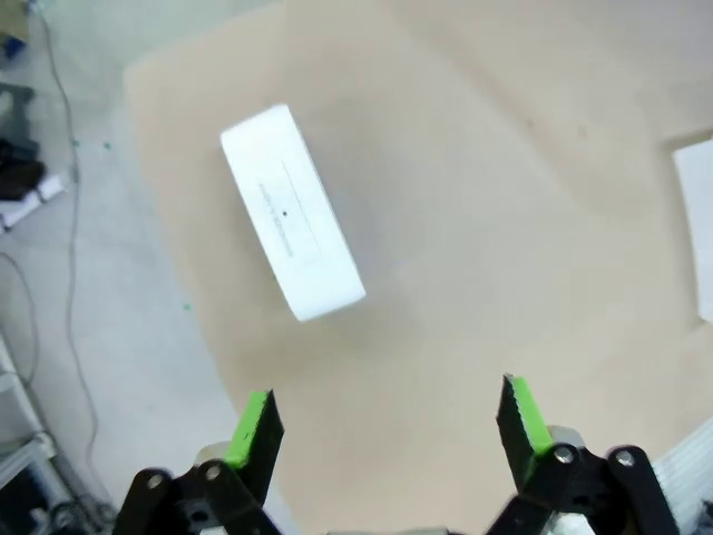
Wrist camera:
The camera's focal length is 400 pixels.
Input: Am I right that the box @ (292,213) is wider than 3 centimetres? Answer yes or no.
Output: Yes
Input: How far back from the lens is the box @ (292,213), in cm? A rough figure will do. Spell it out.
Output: Twenty-four centimetres
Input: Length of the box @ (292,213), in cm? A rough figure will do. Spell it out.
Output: Thirteen centimetres
